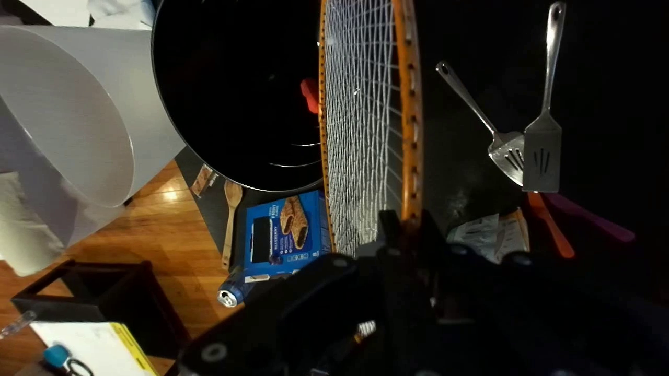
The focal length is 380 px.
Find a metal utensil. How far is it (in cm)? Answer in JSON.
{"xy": [505, 149], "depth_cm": 66.2}
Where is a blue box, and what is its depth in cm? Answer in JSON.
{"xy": [286, 238], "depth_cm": 81.2}
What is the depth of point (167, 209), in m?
2.37
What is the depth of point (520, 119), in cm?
63.8
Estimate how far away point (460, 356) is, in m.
0.08
